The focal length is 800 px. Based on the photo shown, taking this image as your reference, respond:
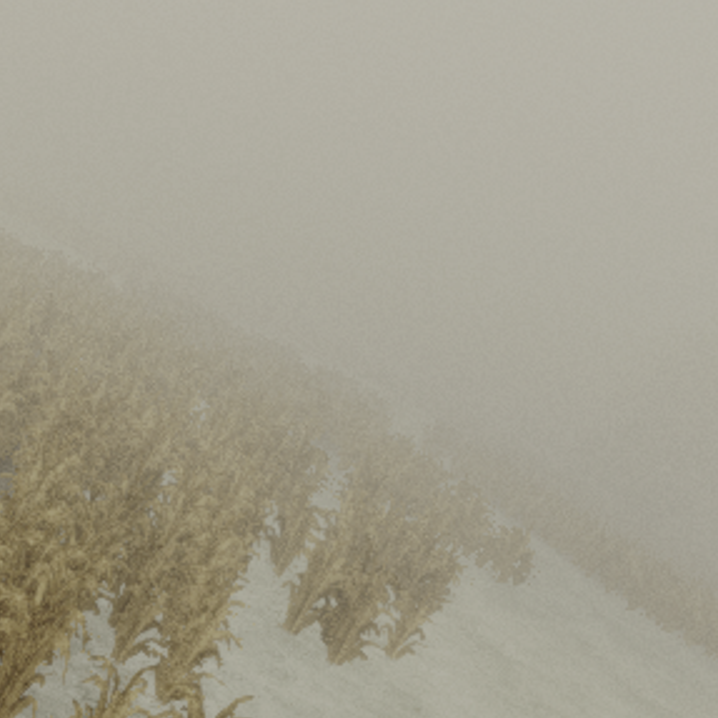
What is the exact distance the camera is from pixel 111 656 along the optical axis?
9847 millimetres

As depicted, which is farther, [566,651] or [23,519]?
[566,651]

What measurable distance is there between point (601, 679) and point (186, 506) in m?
13.6

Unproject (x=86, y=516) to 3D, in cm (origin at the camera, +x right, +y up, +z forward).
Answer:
(-334, -186, 960)

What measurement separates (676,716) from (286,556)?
11720 millimetres

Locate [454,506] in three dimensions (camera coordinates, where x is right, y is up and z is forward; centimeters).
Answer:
(250, -406, 2474)

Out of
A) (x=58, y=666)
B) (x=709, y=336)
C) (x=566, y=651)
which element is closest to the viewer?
(x=58, y=666)

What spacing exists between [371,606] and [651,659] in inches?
634

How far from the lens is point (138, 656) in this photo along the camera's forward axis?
10431mm

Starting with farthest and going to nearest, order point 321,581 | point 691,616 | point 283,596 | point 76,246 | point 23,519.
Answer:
point 76,246 > point 691,616 > point 283,596 > point 321,581 > point 23,519

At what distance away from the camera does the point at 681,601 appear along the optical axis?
102 ft

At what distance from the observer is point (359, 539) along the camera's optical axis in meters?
16.6

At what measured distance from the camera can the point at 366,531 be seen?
16.6 metres

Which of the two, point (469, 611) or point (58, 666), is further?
point (469, 611)

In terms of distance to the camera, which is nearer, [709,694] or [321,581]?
[321,581]

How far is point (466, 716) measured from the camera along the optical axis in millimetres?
14874

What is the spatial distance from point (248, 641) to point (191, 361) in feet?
40.4
